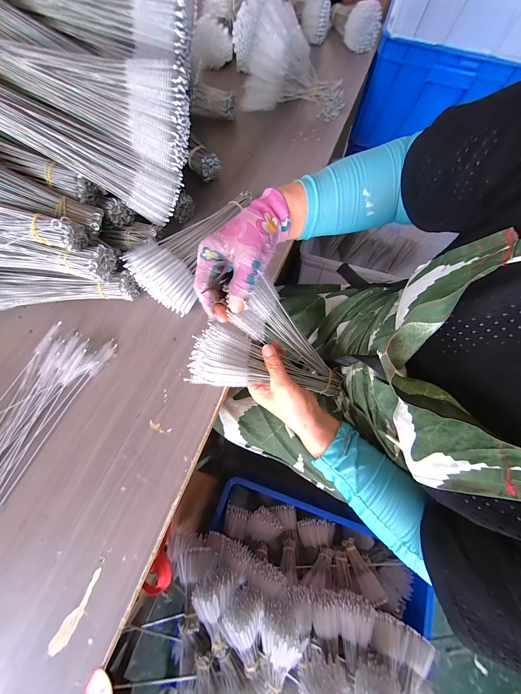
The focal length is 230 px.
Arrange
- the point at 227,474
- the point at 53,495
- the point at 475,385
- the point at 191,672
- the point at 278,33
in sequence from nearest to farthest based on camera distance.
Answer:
the point at 475,385
the point at 53,495
the point at 278,33
the point at 191,672
the point at 227,474

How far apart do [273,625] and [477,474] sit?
0.574 meters

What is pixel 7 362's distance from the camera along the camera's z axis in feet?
1.165

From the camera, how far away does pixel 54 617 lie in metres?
0.259

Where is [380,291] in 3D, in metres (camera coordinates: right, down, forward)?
(0.208, -0.096, 0.404)

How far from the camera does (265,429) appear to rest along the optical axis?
403 mm

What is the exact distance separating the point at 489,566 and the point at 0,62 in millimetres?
673

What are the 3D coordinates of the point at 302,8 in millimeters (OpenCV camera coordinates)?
(108, -864, 594)

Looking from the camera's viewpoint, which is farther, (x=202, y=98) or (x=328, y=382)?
(x=202, y=98)

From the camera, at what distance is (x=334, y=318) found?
0.426m

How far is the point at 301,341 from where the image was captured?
0.343 m

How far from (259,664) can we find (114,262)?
2.722 ft

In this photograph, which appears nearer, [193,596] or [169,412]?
[169,412]

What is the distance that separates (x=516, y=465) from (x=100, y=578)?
0.418 meters

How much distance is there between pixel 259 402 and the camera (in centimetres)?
31.4

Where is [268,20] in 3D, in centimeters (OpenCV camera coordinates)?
(1.4, -61.2, 43.6)

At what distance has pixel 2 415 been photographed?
31.8 centimetres

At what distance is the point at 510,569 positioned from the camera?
0.170 m

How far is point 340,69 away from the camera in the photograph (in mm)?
638

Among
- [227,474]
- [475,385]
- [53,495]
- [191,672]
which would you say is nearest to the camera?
[475,385]

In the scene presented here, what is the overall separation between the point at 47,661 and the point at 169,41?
28.30 inches

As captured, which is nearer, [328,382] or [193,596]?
[328,382]

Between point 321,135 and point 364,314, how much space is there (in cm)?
44.3
